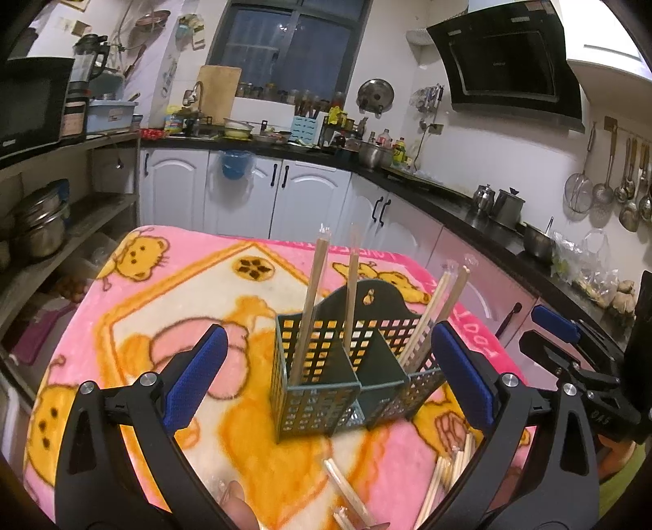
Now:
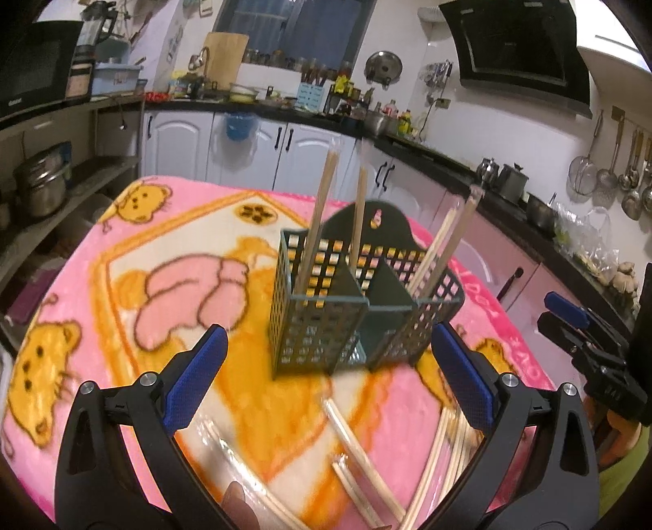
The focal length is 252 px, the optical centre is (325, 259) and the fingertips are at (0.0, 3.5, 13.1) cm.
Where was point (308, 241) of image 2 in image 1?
[302, 323]
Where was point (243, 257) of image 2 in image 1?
[242, 320]
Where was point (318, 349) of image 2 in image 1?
[318, 415]
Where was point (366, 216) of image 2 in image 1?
[359, 296]
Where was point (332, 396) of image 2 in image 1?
[332, 456]
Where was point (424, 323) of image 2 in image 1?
[416, 389]
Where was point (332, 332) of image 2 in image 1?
[332, 399]
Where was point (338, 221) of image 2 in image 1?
[331, 303]
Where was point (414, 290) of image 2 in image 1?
[406, 358]
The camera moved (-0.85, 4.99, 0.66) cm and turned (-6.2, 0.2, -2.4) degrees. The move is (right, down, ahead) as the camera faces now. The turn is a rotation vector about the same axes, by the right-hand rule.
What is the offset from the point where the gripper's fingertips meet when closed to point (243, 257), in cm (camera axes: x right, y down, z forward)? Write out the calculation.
Match in image 1: (242, 320)
Lens distortion: too large to triangulate
Estimated depth ≈ 36.2 cm
Right of the camera ≈ -12.3 cm
Down from the camera ≈ -0.3 cm
From the fingertips = (right, down, depth) − fingertips = (-12.3, -0.3, 36.2) − (0.0, 3.5, 13.1) = (-12.3, -3.8, 23.1) cm
Between the fingers? no
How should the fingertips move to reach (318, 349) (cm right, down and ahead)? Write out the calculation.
Match in image 1: (318, 415)
Lens distortion: too large to triangulate
Estimated depth ≈ 21.7 cm
Right of the camera ≈ -0.7 cm
Down from the camera ≈ 8.1 cm
From the fingertips = (right, down, depth) − fingertips = (-0.7, 8.1, 21.7) − (0.0, 3.5, 13.1) = (-0.7, 4.6, 8.6) cm
Between the fingers? no
